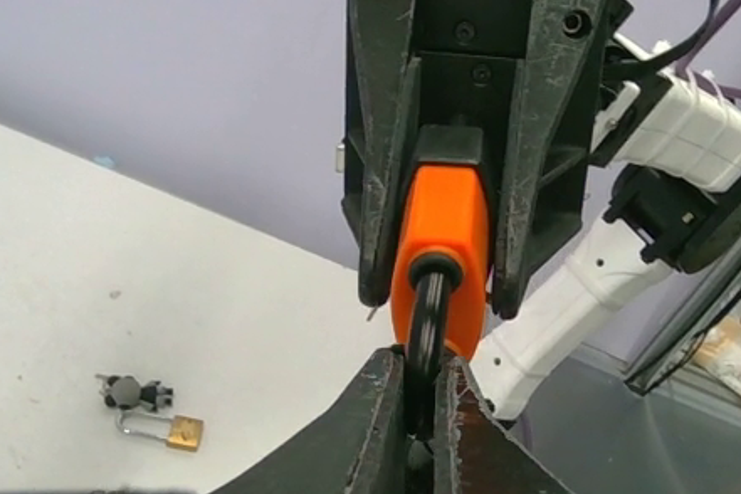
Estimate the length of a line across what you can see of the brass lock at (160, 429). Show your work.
Physical span ≈ 7.5 cm
Edge pixels: (116, 422), (201, 436)
Span in pixels = √((201 − 116)² + (436 − 422)²) = 86 px
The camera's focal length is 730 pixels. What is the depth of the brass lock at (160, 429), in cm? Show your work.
Depth = focal length × physical span ÷ span in pixels = 730 × 7.5 ÷ 86 = 63.7 cm
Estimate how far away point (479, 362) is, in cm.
62.3
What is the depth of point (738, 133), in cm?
47.4
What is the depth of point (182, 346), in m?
0.732
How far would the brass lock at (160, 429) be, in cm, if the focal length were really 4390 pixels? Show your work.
Depth = focal length × physical span ÷ span in pixels = 4390 × 7.5 ÷ 86 = 382.8 cm
